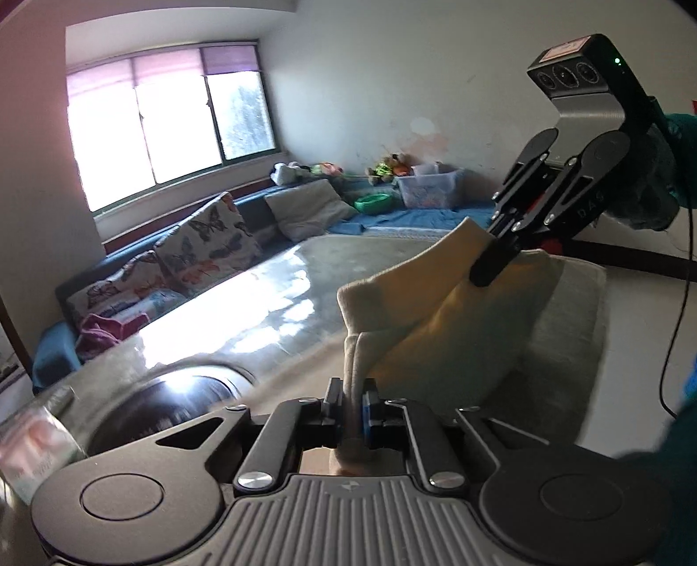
So how far is point (517,51) from the garment near (416,314)? No need to be exact.
=> About 2.28 m.
Is the garment near (416,314) less than 0.24 m from the camera? Write 1 for yes and 0 for no.
=> 1
Of the two, point (306,360) and point (517,51), which is closest to the camera?
=> point (306,360)
What's the camera-distance offset of point (222,113) beyond point (432,106)? No need to be exact.
=> Point (222,113) sits 0.70 m further back.
How far does the camera sit from point (139,367)? No need to be exact.
=> 0.44 m or so.
Of the two, point (255,270) and point (336,285), which is closest to the camera?
=> That would be point (336,285).
What is the true 3D distance from point (255,270) to point (139,367)? No need to be exact.
=> I'd say 0.36 m.
